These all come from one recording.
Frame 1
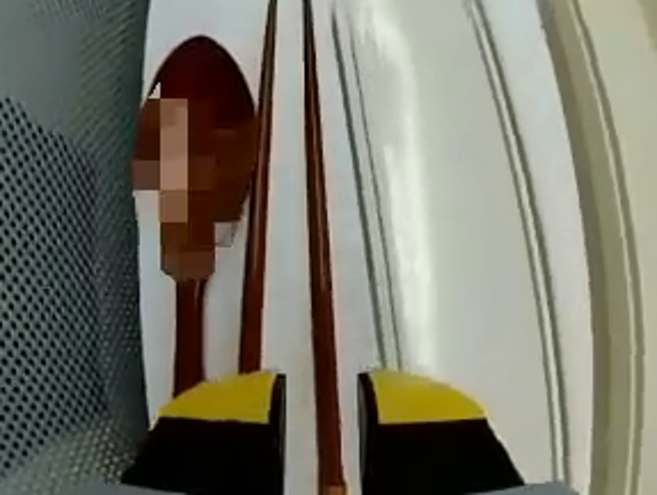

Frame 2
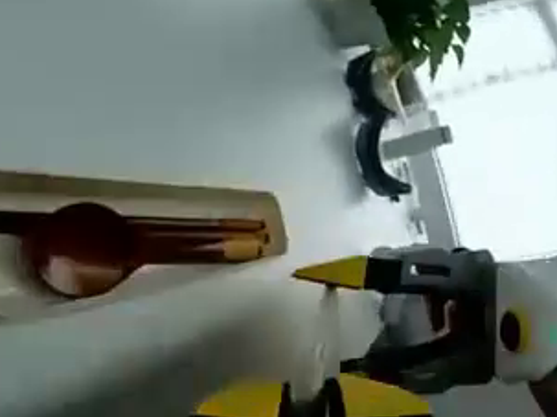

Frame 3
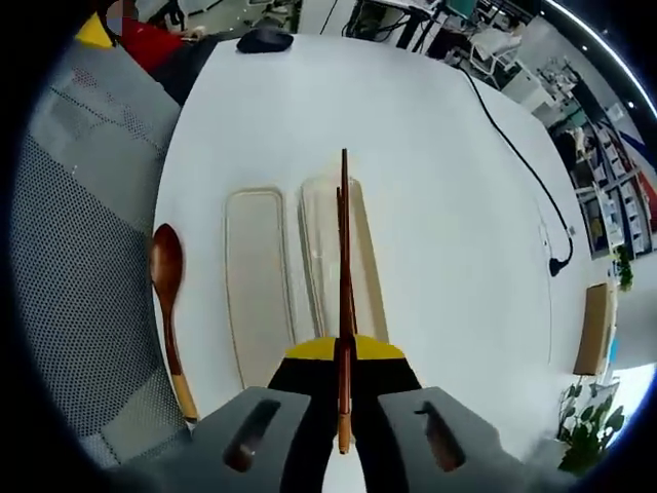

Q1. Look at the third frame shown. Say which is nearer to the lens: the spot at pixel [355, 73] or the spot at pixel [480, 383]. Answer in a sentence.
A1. The spot at pixel [480, 383] is nearer the lens.

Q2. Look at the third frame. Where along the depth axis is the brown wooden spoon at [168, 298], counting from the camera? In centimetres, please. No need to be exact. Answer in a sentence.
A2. It's roughly 14 cm from the lens.

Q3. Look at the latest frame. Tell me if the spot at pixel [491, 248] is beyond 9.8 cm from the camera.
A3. yes

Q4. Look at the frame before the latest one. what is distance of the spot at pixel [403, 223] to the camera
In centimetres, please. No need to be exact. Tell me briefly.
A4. Looks like 102 cm.

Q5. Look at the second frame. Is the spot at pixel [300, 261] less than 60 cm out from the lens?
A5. yes

